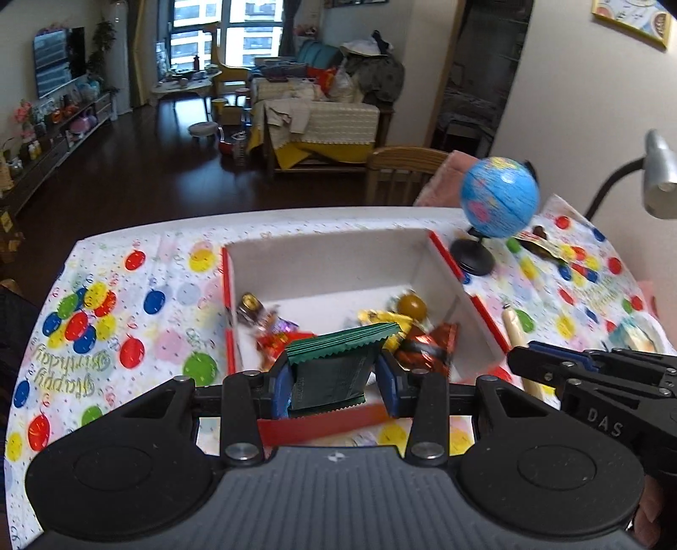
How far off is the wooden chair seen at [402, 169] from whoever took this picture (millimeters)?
872 millimeters.
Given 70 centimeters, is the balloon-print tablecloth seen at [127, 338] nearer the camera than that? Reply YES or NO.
YES.
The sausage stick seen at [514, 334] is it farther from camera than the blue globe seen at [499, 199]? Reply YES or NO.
NO.
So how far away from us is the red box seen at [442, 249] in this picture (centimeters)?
39.4 centimeters.
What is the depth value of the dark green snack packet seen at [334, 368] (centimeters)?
13.4 centimeters.
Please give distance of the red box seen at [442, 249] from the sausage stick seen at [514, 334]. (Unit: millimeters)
229 millimeters.
